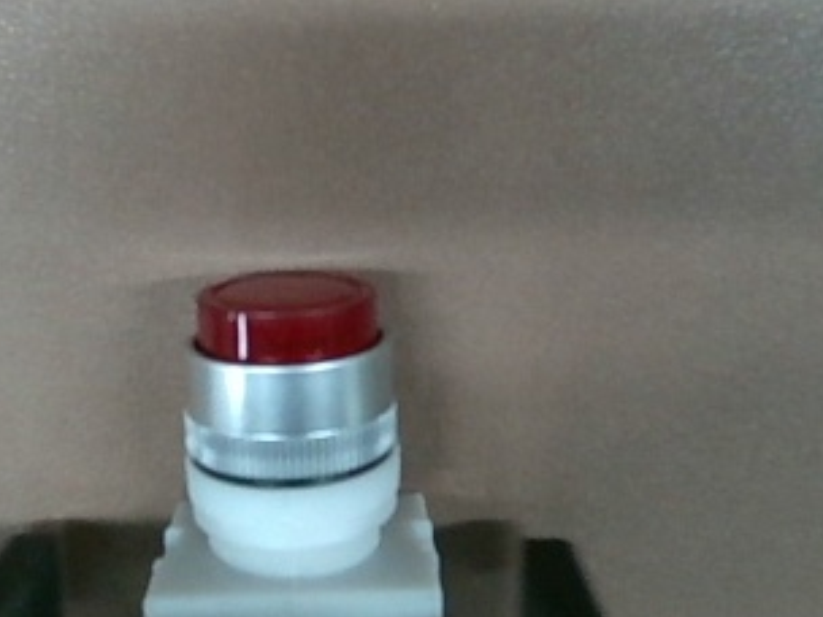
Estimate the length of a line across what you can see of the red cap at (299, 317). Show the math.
True size ≈ 2.3 cm
Edges: (198, 317), (377, 317)
Apparent size = 377 − 198 = 179 px
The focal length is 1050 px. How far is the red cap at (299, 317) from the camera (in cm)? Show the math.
Depth = focal length × true size ÷ apparent size = 1050 × 2.3 ÷ 179 = 13.5 cm
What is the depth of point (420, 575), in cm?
13.4
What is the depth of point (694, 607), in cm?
16.1
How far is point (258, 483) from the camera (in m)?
0.130
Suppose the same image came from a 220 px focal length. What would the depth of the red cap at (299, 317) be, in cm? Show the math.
Depth = focal length × true size ÷ apparent size = 220 × 2.3 ÷ 179 = 2.8 cm
